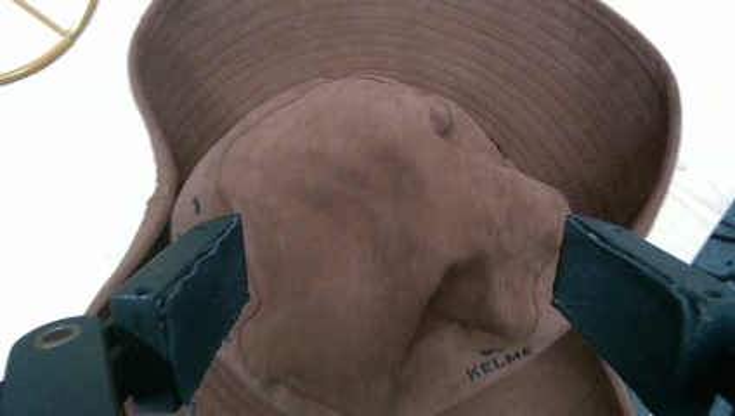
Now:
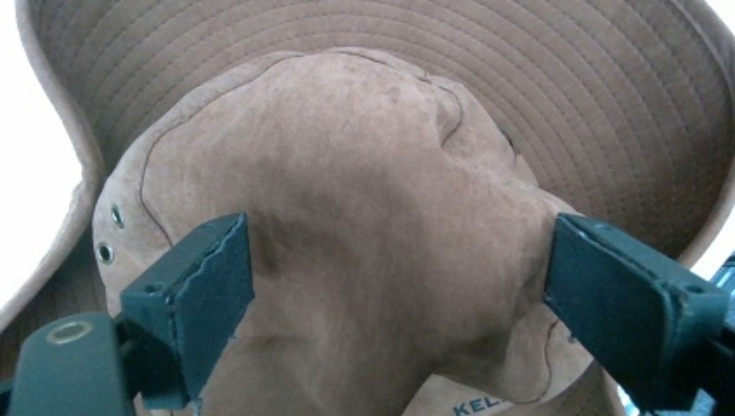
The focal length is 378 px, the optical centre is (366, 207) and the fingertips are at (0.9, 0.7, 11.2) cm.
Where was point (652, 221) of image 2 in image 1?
[622, 203]
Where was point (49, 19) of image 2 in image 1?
[144, 71]
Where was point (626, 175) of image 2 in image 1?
[598, 168]
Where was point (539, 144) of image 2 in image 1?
[524, 149]
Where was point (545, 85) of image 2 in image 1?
[523, 101]
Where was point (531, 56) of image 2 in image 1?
[509, 78]
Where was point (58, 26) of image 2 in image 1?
[148, 76]
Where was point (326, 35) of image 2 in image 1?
[343, 72]
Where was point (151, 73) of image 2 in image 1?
[208, 109]
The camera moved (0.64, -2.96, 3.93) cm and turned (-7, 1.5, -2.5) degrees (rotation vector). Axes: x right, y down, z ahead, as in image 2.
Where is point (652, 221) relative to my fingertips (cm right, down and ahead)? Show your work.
Same point in image 1: (622, 203)
Lens distortion: small
Without the rotation = (622, 203) rotated by (7, -1.5, 2.5) degrees = (610, 168)
Disparity in y = 168 - 221 = -53 px
Pixels from centre = 168 - 207 = -39 px
Depth = (focal length × move down - pixels from centre × move ahead) / disparity = (378 × (-2.96) - (-39) × 3.93) / (-53) = (-1118.88 - (-153.27)) / (-53) = -965.61 / (-53) = 18.2 cm
Right of the camera = (x - centre x) × depth / focal length = (652 - 366) × 18.2 / 378 = 13.8 cm
Down from the camera = (y - centre y) × depth / focal length = (221 - 207) × 18.2 / 378 = 0.7 cm
Offset = (right, down, depth) - fingertips = (13.8, 0.7, 18.2) - (0.9, 0.7, 11.2) = (12.9, 0.0, 7.0) cm
Would the fingertips close on that exact spot? no
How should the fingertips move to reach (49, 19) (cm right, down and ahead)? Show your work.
Same point in image 1: (144, 71)
Lens distortion: small
Without the rotation = (144, 71) rotated by (7, -1.5, 2.5) degrees = (125, 3)
Disparity in x = 125 - 49 = 76 px
Pixels from centre = 125 - 366 = -241 px
Depth = (focal length × move right - pixels from centre × move ahead) / disparity = (378 × 0.64 - (-241) × 3.93) / 76 = (241.92 - (-947.13)) / 76 = 1189.05 / 76 = 15.6 cm
Right of the camera ≈ -13.2 cm
Down from the camera ≈ -7.8 cm
Offset = (right, down, depth) - fingertips = (-13.2, -7.8, 15.6) - (0.9, 0.7, 11.2) = (-14.1, -8.5, 4.4) cm
Would the fingertips close on that exact spot? no
